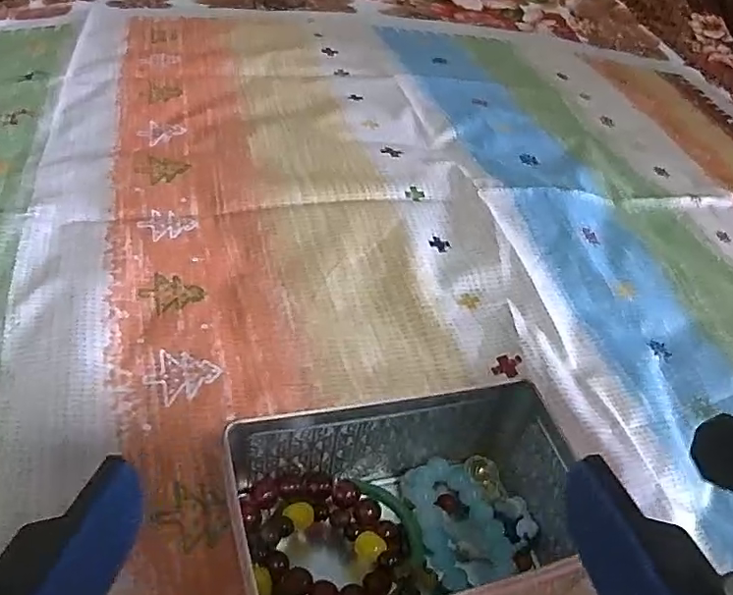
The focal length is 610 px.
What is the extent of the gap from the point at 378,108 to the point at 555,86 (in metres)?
0.29

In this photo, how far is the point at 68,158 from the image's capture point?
443 millimetres

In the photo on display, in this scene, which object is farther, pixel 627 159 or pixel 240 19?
pixel 240 19

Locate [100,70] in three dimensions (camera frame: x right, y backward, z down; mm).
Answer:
(-275, -554, -238)

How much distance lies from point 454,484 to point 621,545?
20.4cm

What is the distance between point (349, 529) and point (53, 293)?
0.23 meters

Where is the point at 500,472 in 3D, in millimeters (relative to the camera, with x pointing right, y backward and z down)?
(69, -294, 89)

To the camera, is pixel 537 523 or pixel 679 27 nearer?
pixel 537 523

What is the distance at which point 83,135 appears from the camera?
467mm

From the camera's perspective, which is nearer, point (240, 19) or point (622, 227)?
point (622, 227)

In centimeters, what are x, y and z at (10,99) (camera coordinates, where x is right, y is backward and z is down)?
(-34.5, -49.2, -19.4)

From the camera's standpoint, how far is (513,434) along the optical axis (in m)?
0.28

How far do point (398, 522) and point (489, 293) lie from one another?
19.3 cm

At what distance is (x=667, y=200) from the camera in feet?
1.85

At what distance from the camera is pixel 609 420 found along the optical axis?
337 millimetres

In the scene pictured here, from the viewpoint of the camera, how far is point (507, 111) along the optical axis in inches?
24.81

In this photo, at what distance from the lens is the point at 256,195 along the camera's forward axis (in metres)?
0.45

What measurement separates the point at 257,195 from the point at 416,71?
32.3cm

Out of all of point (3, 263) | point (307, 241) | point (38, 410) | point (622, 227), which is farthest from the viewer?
point (622, 227)

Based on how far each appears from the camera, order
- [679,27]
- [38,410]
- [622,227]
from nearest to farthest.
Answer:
[38,410] < [622,227] < [679,27]

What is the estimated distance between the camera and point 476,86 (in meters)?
0.67

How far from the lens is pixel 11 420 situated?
0.27m

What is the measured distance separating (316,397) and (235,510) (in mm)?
125
